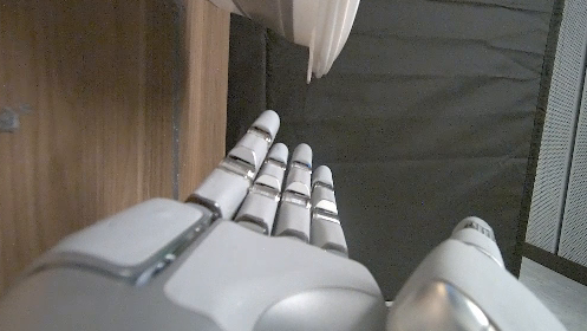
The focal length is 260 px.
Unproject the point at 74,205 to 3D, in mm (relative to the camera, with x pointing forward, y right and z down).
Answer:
(226, -165, 29)

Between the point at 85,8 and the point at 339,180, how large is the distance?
543 mm

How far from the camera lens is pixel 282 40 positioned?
63.3 cm

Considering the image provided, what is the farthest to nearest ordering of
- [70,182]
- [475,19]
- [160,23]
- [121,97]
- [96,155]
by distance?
[475,19] → [160,23] → [121,97] → [96,155] → [70,182]

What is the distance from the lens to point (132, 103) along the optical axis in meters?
0.290

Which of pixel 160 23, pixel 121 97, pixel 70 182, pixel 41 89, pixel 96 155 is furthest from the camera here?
pixel 160 23

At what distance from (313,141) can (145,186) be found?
1.344 ft

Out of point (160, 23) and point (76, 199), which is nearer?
point (76, 199)

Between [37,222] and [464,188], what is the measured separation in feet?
2.651

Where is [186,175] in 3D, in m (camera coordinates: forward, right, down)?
(0.429, -0.160, 0.015)

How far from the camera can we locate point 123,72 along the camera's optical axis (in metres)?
0.275

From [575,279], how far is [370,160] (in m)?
1.271

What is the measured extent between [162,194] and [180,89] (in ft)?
0.450

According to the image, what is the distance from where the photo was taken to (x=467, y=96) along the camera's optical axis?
649 millimetres

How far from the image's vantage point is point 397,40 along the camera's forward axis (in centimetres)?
63.2

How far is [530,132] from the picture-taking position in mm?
661

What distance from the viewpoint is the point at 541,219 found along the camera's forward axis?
1234mm

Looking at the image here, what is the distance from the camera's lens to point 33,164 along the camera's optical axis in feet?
0.631

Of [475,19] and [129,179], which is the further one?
[475,19]

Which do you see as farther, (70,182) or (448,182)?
(448,182)

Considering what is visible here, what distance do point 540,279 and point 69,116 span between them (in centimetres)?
163.1

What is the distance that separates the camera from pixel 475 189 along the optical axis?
2.222 feet

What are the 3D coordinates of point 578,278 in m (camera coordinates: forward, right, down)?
(1.026, 1.314, 0.480)
